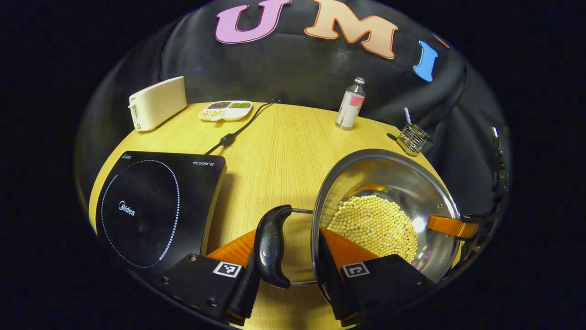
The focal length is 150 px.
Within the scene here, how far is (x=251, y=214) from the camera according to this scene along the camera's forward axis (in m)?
0.19

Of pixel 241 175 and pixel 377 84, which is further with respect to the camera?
pixel 377 84

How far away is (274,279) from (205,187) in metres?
0.13

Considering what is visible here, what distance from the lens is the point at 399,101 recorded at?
45.2cm

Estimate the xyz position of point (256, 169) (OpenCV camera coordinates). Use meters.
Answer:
(-0.064, 0.001, 0.252)

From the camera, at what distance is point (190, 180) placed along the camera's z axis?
0.496 ft

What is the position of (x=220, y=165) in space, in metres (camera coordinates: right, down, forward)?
(-0.098, -0.006, 0.180)

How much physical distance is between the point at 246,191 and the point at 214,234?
0.294 feet

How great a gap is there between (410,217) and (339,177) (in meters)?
0.18

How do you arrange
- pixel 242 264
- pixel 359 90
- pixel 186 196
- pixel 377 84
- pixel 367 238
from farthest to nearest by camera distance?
pixel 377 84 > pixel 359 90 > pixel 367 238 > pixel 186 196 > pixel 242 264

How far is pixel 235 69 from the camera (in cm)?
40.9

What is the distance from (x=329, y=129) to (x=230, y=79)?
450 millimetres

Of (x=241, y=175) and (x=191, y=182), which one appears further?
(x=241, y=175)

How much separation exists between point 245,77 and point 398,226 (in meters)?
0.67

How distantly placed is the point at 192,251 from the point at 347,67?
64.2 cm

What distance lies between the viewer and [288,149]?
12.03 inches

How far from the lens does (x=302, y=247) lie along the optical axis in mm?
163

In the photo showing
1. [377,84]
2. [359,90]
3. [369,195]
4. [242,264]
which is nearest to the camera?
[242,264]

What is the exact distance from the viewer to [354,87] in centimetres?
32.3

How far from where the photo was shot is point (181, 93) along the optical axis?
34.2 cm

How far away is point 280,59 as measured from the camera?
0.38 metres

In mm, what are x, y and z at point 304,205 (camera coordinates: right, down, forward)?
(17, 62, 215)

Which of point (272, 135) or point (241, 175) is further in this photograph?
point (272, 135)
